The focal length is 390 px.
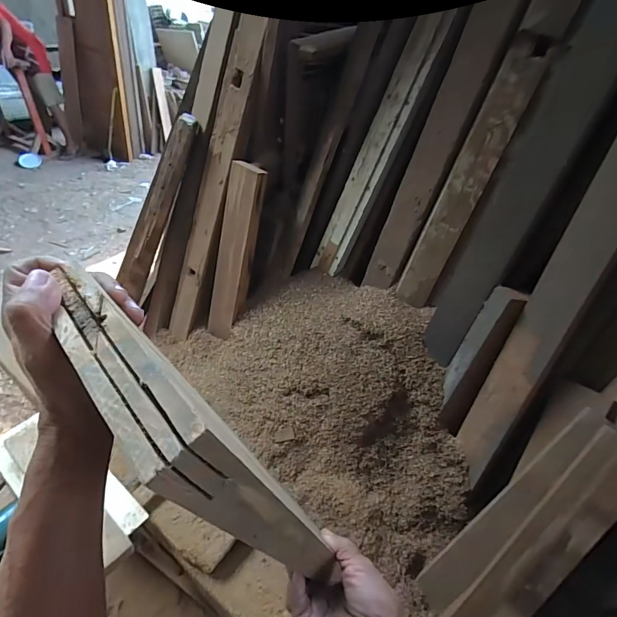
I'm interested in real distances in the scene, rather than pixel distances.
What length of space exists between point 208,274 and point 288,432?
0.643 meters

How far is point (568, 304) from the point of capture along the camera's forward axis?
897mm

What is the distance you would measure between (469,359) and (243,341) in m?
0.745

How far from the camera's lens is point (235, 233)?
51.03 inches

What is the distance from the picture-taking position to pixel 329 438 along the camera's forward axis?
118.1 centimetres

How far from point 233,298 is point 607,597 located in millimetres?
1358

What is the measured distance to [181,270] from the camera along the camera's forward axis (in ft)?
5.108

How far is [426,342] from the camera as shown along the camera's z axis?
1180 millimetres

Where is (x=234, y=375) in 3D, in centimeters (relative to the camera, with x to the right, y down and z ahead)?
(-25.6, 23.1, 134.2)

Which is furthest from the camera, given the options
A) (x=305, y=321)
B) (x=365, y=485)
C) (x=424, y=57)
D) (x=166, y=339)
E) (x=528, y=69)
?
(x=166, y=339)

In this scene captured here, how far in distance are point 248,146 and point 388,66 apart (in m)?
0.477

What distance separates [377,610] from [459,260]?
0.900 meters

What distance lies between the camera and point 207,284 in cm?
146.3

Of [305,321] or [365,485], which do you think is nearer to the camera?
[365,485]

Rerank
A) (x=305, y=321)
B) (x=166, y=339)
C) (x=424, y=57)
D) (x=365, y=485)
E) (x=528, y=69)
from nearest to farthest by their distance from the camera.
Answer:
(x=528, y=69)
(x=424, y=57)
(x=365, y=485)
(x=305, y=321)
(x=166, y=339)

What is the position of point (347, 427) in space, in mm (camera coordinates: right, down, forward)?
(118, 362, 1180)

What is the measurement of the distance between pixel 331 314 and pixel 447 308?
1.178 feet

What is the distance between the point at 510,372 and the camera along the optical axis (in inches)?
40.22

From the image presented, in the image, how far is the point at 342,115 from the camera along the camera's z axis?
3.818 ft

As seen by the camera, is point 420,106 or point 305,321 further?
point 305,321

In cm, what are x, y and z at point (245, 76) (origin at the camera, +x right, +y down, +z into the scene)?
(-18.8, -68.8, 115.2)

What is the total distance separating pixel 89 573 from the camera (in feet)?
0.947

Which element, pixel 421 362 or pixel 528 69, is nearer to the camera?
pixel 528 69
